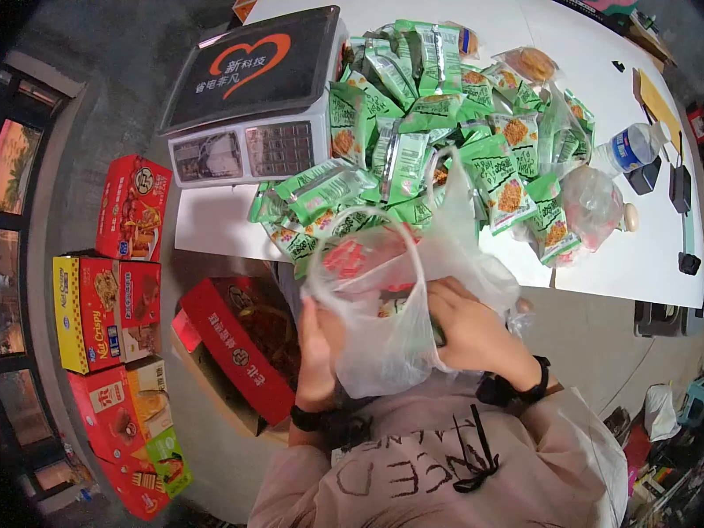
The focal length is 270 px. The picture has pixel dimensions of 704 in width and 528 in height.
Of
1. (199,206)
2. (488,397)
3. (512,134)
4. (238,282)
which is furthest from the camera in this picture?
(238,282)

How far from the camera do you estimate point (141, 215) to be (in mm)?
864

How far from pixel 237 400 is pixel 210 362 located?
13.0cm

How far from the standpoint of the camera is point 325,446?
1.132 ft

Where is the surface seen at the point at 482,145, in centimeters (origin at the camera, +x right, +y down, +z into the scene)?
(18.3, -16.7, 32.4)

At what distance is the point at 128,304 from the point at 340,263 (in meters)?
1.021

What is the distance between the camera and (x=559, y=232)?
1.061ft

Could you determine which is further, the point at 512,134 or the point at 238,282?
the point at 238,282

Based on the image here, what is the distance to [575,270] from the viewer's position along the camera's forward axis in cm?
33.9

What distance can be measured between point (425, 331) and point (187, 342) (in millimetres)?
730

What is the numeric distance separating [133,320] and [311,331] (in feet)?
3.262

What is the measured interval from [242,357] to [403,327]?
532mm

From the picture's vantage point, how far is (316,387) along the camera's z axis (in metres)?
0.333

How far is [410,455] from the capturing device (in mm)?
239

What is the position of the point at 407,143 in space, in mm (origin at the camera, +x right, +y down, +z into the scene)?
(76, -167, 345)

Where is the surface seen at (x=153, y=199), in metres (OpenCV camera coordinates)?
(-0.868, -0.271, 0.920)

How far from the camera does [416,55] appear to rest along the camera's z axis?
332mm

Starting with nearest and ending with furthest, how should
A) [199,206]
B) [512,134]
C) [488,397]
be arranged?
[488,397], [512,134], [199,206]

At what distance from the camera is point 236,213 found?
18.01 inches

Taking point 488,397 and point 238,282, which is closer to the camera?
point 488,397

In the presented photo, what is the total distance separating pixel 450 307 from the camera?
10.63 inches

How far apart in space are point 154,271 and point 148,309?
16.9 cm
